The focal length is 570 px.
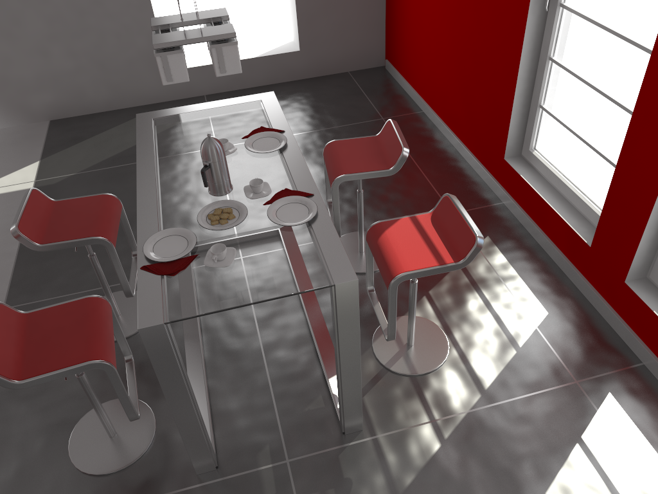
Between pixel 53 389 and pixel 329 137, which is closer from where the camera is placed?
pixel 53 389

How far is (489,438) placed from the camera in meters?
2.68

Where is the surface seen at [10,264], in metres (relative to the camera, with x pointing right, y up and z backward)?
(-2.15, -0.12, -3.86)

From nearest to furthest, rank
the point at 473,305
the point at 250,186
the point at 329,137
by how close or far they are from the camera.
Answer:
the point at 250,186 → the point at 473,305 → the point at 329,137

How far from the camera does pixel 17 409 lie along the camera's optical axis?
295 centimetres

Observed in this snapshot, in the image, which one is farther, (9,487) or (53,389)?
(53,389)

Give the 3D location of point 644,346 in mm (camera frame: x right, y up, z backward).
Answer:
(1617, -509, -2923)

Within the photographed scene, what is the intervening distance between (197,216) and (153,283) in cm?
40

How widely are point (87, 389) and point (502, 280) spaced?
2.37 meters

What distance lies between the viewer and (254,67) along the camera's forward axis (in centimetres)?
567

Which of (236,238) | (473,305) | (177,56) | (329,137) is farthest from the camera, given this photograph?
(329,137)

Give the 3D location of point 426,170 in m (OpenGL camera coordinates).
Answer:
(0.76, 0.59, -4.44)

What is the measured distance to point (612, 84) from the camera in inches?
116

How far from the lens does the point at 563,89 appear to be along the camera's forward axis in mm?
3352

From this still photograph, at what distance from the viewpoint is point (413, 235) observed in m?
2.68

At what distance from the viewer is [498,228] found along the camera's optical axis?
385 cm

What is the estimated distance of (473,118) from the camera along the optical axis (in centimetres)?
428

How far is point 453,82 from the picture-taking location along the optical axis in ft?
14.7

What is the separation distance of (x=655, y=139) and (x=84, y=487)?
3038 mm

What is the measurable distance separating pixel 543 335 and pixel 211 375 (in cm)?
182

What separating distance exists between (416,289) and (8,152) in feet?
13.4

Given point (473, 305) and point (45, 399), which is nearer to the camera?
point (45, 399)

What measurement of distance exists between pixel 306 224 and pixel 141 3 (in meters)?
3.73
